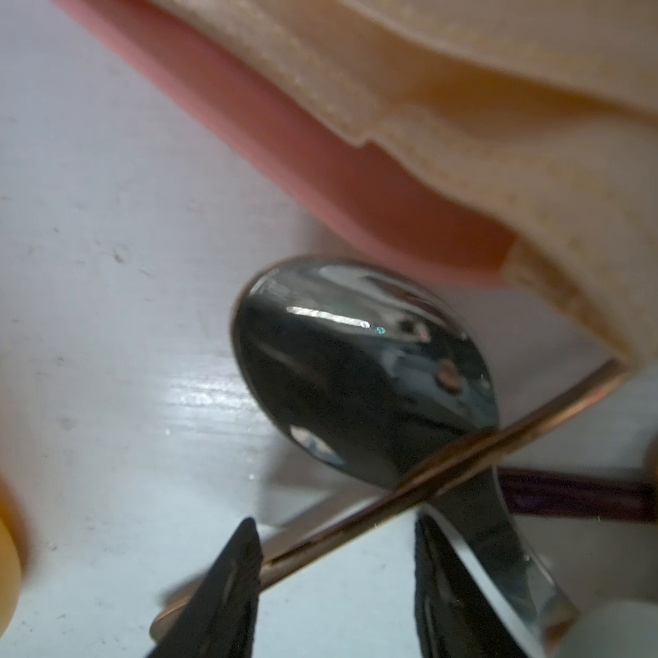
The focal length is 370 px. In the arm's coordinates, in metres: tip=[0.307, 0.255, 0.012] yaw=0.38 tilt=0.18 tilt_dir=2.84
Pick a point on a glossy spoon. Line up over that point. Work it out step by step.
Glossy spoon: at (352, 365)
Where the gripper would land: (331, 534)
Error right in the picture ~ 0.004 m
Error up in the picture ~ 0.047 m
Picture right, in the arm's axes = (cos(yaw), sin(yaw)) = (cos(0.38), sin(0.38)) = (0.929, 0.371)
Picture up, in the arm's axes = (-sin(yaw), cos(yaw)) = (-0.371, 0.929)
Move = error right * picture right + error up * picture up = 0.004 * (0.929, 0.371) + 0.047 * (-0.371, 0.929) = (-0.014, 0.045) m
Target = tip + move = (0.307, 0.255) + (-0.014, 0.045) = (0.293, 0.300) m
Distance to move = sqrt((-0.014)**2 + 0.045**2) = 0.047 m
Lined up already (within 0.02 m)? 0.047 >= 0.02, so no
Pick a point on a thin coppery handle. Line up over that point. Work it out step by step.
Thin coppery handle: at (516, 434)
Where the gripper would land: (331, 534)
Error right in the picture ~ 0.039 m
Error up in the picture ~ 0.034 m
Picture right, in the arm's axes = (cos(yaw), sin(yaw)) = (cos(0.38), sin(0.38)) = (0.929, 0.371)
Picture up, in the arm's axes = (-sin(yaw), cos(yaw)) = (-0.371, 0.929)
Move = error right * picture right + error up * picture up = 0.039 * (0.929, 0.371) + 0.034 * (-0.371, 0.929) = (0.024, 0.046) m
Target = tip + move = (0.307, 0.255) + (0.024, 0.046) = (0.331, 0.301) m
Distance to move = sqrt(0.024**2 + 0.046**2) = 0.052 m
Lined up already (within 0.02 m)? 0.052 >= 0.02, so no
